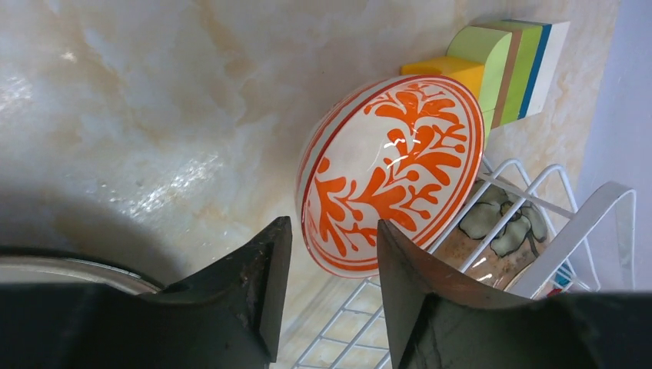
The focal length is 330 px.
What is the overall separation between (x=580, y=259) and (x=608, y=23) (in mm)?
421

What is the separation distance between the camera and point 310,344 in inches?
11.88

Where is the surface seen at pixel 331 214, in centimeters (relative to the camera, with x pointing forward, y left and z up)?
(18.5, 0.0, -1.6)

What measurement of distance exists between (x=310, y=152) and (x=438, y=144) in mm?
87

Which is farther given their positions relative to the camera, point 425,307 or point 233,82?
point 233,82

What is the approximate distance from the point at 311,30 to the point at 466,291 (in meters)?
0.144

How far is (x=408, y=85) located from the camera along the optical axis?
0.158 meters

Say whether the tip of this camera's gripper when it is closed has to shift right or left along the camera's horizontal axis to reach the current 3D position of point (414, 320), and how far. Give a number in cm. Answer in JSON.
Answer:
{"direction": "right", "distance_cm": 1.8}

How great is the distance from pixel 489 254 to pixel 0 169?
0.258 metres

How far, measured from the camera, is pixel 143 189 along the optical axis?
0.535 ft

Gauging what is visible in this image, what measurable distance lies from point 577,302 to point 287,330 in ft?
0.902

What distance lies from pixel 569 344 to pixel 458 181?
0.170 meters

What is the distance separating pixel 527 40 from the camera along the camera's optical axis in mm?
204

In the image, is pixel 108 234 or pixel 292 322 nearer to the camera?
pixel 108 234

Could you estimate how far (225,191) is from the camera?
18.7cm

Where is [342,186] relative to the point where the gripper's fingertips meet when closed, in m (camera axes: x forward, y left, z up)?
(0.048, -0.007, 0.018)

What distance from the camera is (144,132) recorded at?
0.496ft

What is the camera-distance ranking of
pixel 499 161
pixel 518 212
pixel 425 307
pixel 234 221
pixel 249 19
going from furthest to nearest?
1. pixel 499 161
2. pixel 518 212
3. pixel 234 221
4. pixel 249 19
5. pixel 425 307

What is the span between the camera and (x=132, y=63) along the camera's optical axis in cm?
13.6

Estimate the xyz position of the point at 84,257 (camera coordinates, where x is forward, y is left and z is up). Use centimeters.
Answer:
(14.2, 10.7, -3.2)

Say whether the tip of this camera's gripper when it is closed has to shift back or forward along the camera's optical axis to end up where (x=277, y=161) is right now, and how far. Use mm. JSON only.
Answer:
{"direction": "forward", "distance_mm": 45}

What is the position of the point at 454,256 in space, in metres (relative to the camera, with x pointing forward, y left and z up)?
(0.224, -0.083, -0.049)

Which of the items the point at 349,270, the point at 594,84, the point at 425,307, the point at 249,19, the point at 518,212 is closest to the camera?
the point at 425,307

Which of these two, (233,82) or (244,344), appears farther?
(233,82)

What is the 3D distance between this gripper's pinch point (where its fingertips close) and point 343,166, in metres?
0.059

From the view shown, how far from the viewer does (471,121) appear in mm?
175

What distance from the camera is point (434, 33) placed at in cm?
20.5
